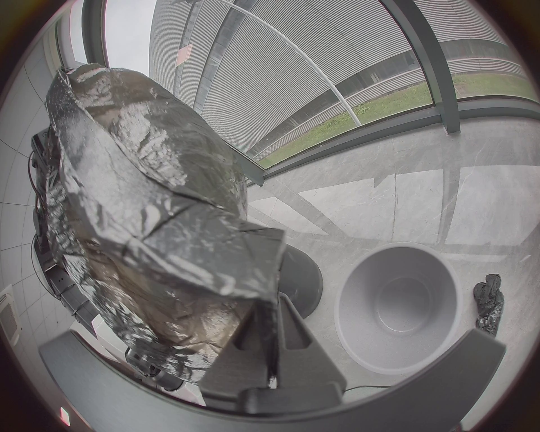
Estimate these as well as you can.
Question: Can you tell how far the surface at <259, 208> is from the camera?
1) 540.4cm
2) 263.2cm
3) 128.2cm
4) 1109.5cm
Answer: 3

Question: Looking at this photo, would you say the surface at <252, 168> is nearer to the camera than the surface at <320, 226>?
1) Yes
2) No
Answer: 2

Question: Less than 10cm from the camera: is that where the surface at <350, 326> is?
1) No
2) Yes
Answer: 1

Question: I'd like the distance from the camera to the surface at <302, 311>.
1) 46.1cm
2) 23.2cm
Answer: 1

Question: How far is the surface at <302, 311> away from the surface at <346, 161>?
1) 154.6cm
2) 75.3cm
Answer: 2

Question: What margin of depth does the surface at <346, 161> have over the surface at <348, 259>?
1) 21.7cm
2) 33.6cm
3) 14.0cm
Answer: 1

